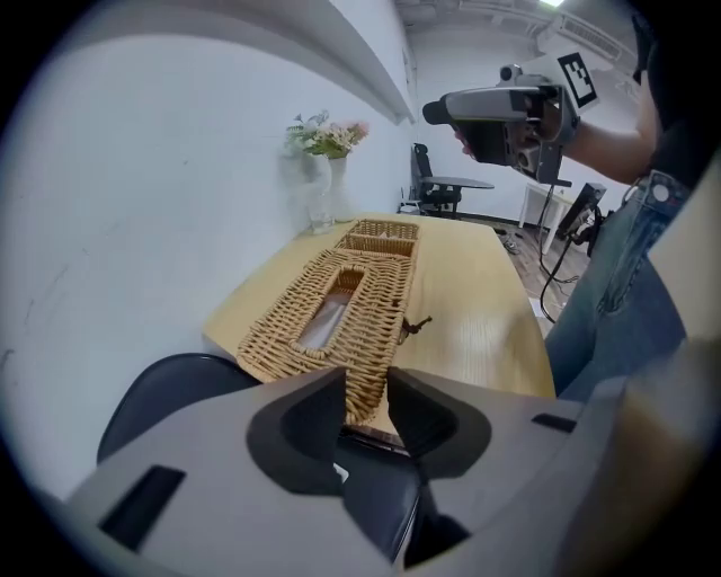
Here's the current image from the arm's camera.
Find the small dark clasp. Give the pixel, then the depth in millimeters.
<415, 327>, 243 mm

